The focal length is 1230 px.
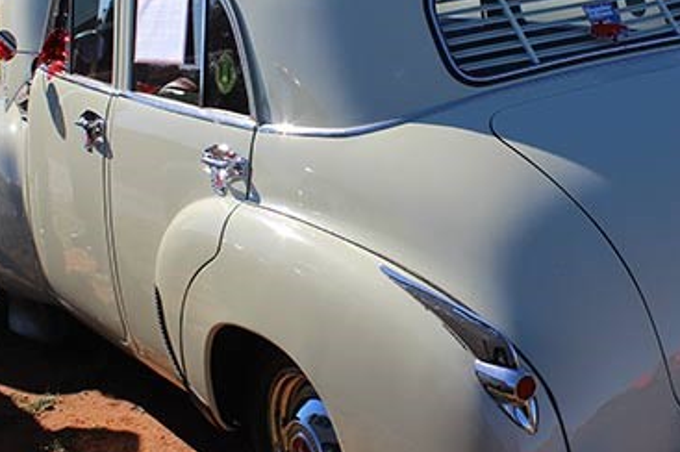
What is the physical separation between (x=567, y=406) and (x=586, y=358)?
0.12m

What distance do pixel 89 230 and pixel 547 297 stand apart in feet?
7.03

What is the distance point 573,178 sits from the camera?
2905mm

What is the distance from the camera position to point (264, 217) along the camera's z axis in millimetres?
3343

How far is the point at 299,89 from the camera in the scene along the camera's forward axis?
3.37m

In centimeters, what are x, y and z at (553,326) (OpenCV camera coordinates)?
(47, 22, 269)

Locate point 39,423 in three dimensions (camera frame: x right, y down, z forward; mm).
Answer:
(-1162, 762, 4888)

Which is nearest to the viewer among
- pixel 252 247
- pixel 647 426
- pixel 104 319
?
pixel 647 426

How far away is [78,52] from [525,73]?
1.91 m

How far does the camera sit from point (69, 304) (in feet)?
15.7

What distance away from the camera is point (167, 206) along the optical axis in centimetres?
383

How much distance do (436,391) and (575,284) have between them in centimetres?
39

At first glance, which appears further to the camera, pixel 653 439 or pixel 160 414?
pixel 160 414

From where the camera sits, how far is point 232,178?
3.53 metres

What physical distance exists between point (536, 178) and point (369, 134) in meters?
0.50

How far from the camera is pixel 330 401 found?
3.01 metres

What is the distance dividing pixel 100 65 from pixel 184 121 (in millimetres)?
727

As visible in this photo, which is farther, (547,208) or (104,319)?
(104,319)

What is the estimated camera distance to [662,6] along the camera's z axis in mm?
3733

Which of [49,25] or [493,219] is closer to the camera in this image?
[493,219]

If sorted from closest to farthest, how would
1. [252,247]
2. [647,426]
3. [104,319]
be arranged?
1. [647,426]
2. [252,247]
3. [104,319]

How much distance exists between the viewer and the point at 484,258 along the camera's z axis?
2.78m

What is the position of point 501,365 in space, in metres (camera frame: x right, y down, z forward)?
(0.35, 0.30, 2.64)
